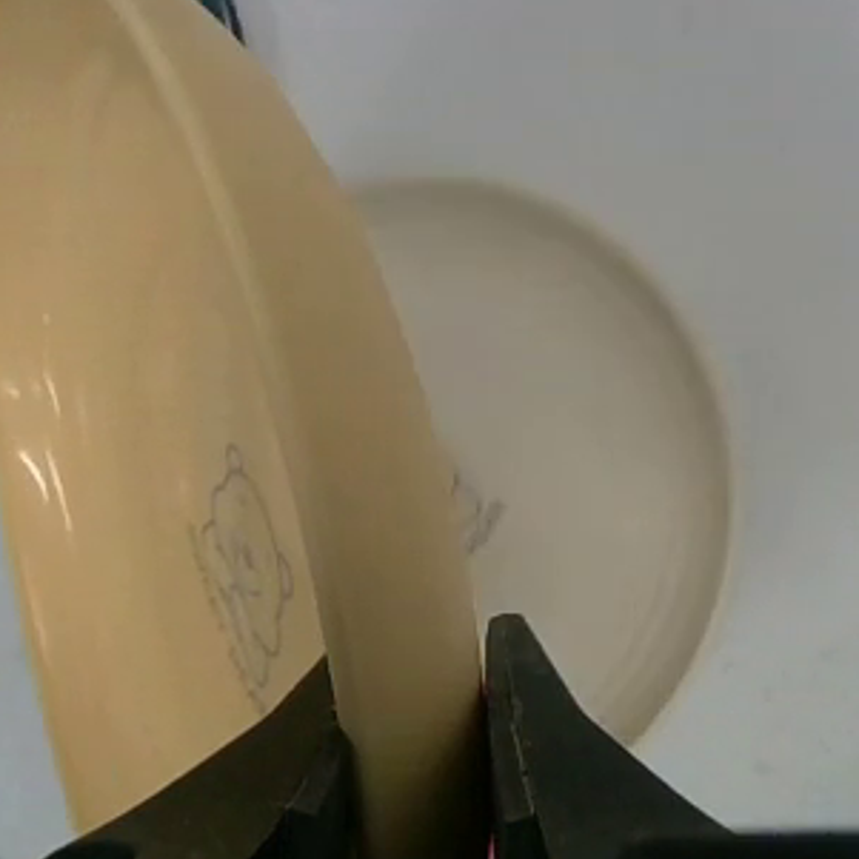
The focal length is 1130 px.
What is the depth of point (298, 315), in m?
0.110
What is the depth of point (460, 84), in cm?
35.9
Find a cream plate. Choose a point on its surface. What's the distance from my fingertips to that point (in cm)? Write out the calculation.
Where the fingertips would meet: pixel (442, 639), depth ≈ 14.9 cm
Cream plate: pixel (606, 472), depth ≈ 32.9 cm
Forward = object depth - fingertip depth = 32.9 - 14.9 = 18.0 cm
Right of the fingertips ≈ 4.1 cm
Down from the fingertips ≈ -2.5 cm
Distance = √(forward² + right² + down²) = √(18.0² + 4.1² + (-2.5)²) = 18.6 cm
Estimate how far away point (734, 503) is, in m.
0.320
